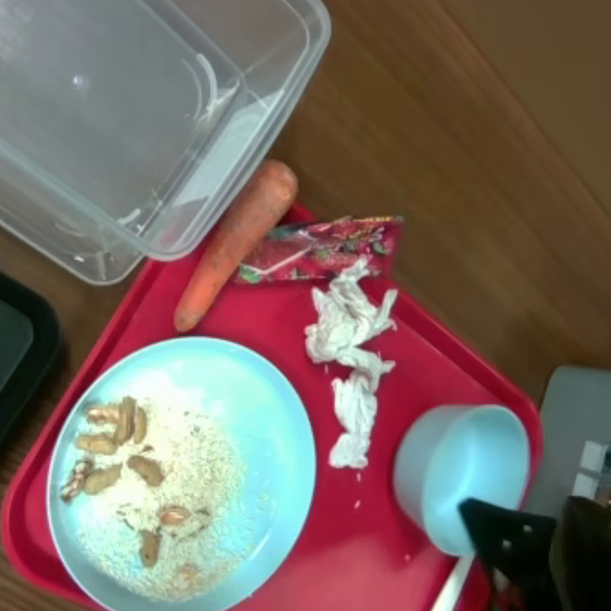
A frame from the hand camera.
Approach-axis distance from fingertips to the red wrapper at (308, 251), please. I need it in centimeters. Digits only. 34.2
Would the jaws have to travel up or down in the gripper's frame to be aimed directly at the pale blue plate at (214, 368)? down
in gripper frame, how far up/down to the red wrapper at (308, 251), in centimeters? down by 7.6
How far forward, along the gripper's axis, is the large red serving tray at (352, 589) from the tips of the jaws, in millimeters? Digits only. 253
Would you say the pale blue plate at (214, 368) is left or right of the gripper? left
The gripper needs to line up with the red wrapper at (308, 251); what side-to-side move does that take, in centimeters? right by 2.8
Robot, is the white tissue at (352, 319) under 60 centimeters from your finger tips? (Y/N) Y
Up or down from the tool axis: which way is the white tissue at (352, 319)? down
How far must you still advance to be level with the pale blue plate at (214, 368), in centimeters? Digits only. 27.9
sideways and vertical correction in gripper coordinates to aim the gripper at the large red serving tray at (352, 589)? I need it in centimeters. right by 6.5 and down by 32.5
